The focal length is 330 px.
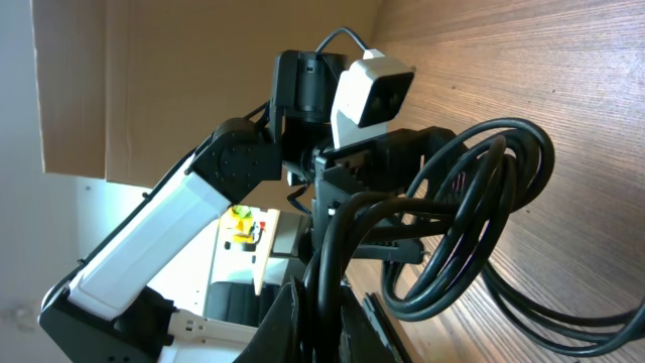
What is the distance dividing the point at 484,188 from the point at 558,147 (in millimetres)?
258

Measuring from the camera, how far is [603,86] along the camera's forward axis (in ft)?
0.973

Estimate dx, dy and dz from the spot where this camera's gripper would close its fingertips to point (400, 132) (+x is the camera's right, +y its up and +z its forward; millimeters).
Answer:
(66, 74, 170)

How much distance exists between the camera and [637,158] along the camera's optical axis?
265 millimetres

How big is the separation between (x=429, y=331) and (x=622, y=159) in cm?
31.6

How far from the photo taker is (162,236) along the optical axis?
1.006ft

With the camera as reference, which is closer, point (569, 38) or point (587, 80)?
point (587, 80)

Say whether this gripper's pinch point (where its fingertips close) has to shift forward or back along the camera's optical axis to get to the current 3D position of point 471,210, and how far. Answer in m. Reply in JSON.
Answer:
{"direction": "forward", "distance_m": 0.040}

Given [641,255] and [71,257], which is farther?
[71,257]

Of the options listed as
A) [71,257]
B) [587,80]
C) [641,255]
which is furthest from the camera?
[71,257]

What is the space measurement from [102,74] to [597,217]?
91.9 cm

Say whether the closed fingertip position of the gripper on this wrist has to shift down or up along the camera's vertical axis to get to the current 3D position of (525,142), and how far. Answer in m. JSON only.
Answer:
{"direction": "up", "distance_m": 0.055}

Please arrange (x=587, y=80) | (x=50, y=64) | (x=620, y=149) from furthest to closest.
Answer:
(x=50, y=64), (x=587, y=80), (x=620, y=149)

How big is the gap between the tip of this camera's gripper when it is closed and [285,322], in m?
0.027

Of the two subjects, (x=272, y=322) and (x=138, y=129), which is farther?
(x=138, y=129)

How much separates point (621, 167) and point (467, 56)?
0.267 meters

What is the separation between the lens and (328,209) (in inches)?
8.43

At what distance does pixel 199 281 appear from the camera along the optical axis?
2.783 metres

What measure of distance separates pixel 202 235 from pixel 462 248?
2.731 m

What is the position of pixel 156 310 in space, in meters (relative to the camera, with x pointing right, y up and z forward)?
(-0.185, -0.147, 0.370)

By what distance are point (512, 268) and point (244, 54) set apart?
0.692 meters

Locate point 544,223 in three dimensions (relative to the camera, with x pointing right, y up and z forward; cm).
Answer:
(22.9, -4.3, 32.9)

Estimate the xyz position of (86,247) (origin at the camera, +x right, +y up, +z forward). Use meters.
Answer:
(-1.794, -0.513, 2.493)

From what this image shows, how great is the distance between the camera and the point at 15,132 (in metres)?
2.139

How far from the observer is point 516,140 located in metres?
0.171

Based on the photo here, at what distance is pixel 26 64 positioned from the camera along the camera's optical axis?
201.8 cm

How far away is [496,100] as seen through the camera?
0.412 m
